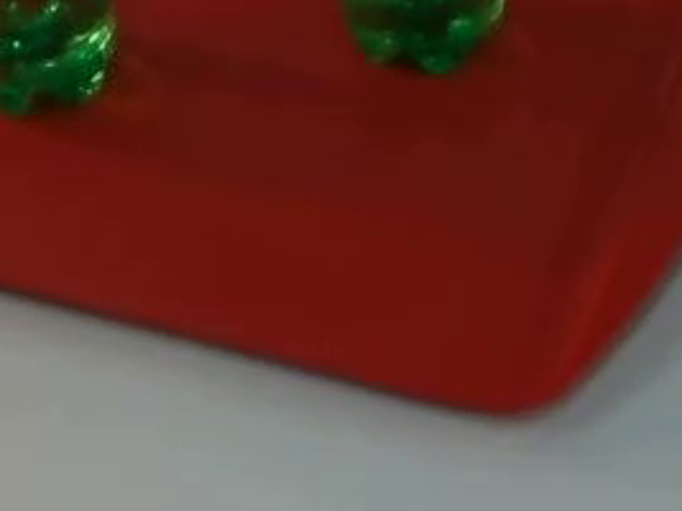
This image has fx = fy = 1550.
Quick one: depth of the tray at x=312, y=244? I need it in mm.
527 millimetres

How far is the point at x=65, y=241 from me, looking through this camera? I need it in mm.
540 millimetres

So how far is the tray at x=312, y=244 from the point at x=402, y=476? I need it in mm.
101 millimetres

